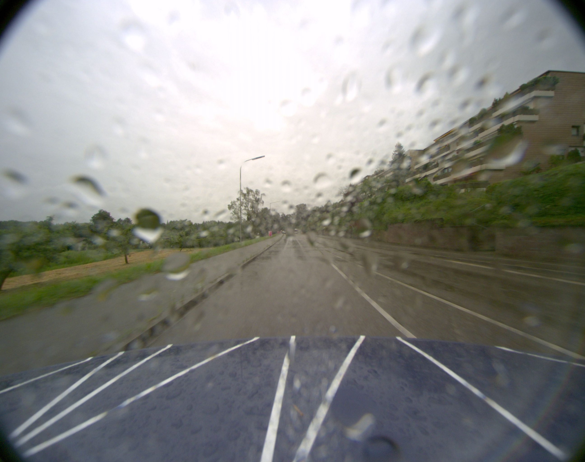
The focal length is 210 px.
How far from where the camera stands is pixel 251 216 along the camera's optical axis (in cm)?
5452

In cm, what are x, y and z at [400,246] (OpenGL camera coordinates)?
(884, -111, -1696)

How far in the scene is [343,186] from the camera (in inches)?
1666

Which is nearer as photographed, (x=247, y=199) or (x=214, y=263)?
(x=214, y=263)

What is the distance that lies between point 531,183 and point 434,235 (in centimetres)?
601

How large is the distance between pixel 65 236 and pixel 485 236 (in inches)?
1080

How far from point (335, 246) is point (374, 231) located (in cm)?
680

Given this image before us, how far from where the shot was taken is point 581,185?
7.45 metres

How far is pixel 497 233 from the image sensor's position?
1021cm

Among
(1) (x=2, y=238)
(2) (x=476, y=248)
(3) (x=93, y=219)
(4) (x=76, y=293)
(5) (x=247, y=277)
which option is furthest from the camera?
(3) (x=93, y=219)

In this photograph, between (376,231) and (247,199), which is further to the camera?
(247,199)

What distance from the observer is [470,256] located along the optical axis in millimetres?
10677

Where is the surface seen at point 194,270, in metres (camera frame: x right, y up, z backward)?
(-4.01, -1.51, -8.34)

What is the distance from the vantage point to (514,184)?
962 centimetres

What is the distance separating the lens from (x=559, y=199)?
8.00 metres

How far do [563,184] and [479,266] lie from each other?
430 cm

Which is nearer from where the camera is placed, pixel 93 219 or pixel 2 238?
pixel 2 238

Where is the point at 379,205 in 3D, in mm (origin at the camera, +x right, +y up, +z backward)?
(10966, 3547, -26355)

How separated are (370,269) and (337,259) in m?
3.09

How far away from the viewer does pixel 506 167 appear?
2372 cm

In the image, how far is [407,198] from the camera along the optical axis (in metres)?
21.0

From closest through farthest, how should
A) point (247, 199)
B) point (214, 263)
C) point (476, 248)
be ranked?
point (214, 263), point (476, 248), point (247, 199)

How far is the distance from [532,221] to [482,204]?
780cm
